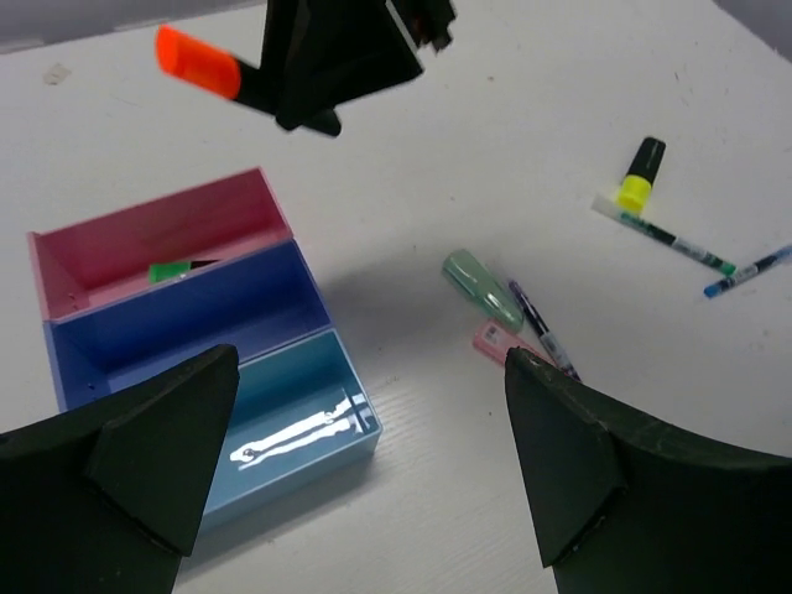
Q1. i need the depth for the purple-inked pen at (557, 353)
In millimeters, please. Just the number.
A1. 389

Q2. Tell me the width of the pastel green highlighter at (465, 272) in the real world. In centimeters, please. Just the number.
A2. 2.7

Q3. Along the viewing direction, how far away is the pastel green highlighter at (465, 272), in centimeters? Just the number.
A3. 41.4

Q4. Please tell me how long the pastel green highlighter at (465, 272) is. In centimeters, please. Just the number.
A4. 8.5

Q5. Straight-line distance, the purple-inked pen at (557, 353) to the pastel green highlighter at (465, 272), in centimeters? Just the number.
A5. 9.9

